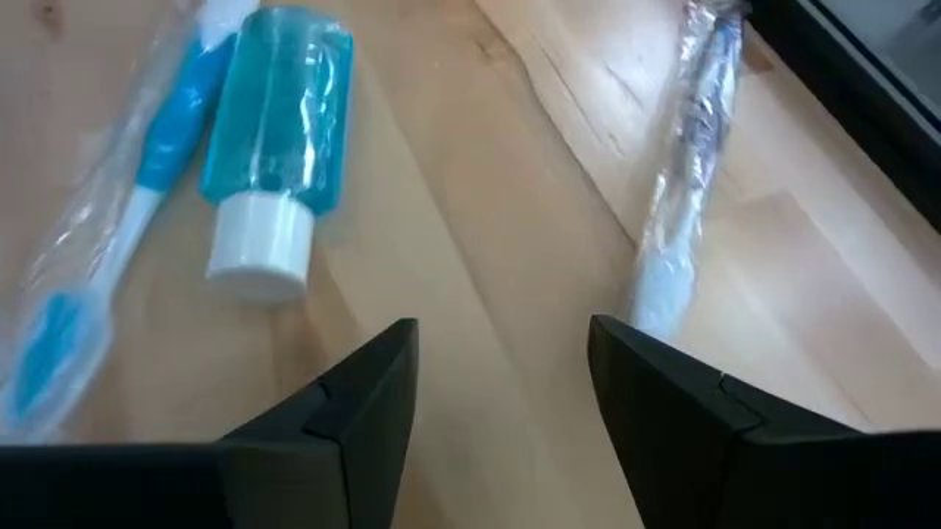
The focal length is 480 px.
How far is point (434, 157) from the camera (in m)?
0.154
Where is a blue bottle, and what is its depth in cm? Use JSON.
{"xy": [272, 174], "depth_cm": 11.8}
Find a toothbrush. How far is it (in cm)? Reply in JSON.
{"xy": [63, 350], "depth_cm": 9.3}
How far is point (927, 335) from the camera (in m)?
0.159
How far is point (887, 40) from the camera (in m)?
0.209
